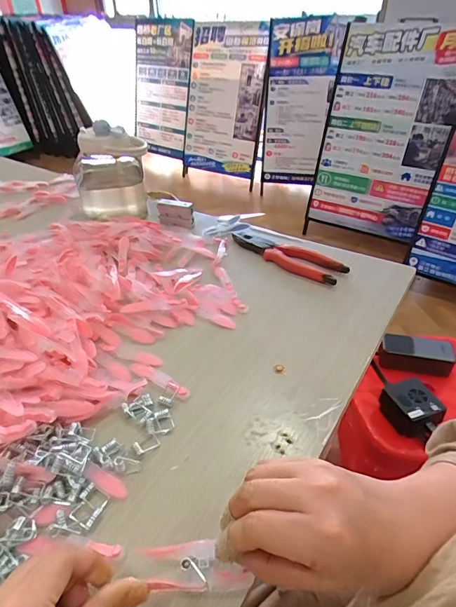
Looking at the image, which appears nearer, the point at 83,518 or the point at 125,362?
the point at 83,518

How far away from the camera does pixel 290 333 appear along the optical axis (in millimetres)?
436

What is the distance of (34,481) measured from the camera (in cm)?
30.8

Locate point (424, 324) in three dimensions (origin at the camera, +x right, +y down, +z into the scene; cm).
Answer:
(70.5, 7.7, 141.6)

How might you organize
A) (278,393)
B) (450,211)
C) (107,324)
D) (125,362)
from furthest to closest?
(450,211), (107,324), (125,362), (278,393)

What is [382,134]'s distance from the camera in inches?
66.09

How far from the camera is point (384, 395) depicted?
0.648 metres

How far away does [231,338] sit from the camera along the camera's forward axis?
43.7 centimetres

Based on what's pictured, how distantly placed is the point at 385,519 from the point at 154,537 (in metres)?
0.162

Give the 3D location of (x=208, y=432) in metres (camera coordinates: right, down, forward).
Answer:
(-0.018, 0.115, 0.350)

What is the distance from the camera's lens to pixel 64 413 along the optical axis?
350mm

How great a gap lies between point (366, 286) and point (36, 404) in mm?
399

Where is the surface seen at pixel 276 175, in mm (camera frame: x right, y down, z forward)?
(276, -736, 2265)

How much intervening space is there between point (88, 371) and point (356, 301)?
316mm

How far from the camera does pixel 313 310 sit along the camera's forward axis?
0.464m

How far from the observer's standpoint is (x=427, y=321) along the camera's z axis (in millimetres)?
1415

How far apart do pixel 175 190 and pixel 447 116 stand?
5.782 ft

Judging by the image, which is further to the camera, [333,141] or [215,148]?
[215,148]

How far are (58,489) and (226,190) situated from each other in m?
2.469

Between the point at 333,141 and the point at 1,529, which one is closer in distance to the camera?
the point at 1,529

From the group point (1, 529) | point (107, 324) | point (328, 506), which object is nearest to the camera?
point (328, 506)

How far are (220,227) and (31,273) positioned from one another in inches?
10.73

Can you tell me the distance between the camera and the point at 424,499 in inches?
9.69
